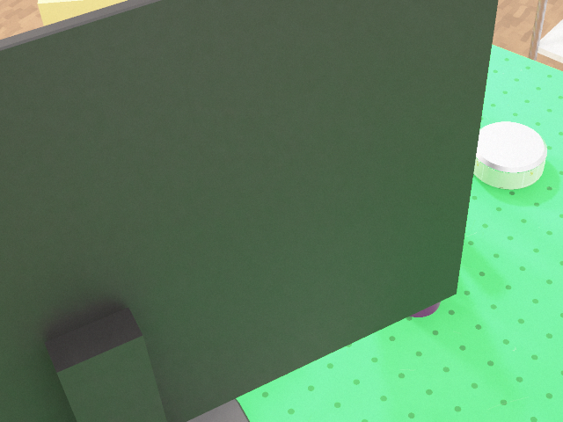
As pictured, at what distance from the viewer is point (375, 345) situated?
88.0cm

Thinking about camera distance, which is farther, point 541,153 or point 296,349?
point 541,153

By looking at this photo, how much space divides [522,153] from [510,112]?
118 mm

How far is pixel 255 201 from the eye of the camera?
0.57 meters

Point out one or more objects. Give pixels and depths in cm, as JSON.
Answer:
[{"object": "can", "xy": [509, 156], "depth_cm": 100.3}]

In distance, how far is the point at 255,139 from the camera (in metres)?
0.53

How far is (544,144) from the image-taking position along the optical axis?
1.02 metres

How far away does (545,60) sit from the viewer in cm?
222.6

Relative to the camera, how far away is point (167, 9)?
1.465 ft

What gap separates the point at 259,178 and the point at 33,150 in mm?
146

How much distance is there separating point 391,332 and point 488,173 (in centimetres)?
23.4

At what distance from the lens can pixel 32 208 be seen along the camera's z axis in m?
0.49

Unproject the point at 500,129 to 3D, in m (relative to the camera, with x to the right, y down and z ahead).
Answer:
(0.252, -0.094, 1.034)

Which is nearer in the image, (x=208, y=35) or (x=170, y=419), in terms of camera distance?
(x=208, y=35)

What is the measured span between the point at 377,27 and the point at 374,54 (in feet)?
0.06

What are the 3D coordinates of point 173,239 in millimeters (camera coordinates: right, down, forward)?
(-66, 18, 556)

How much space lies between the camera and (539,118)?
1097mm

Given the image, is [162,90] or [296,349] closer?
[162,90]
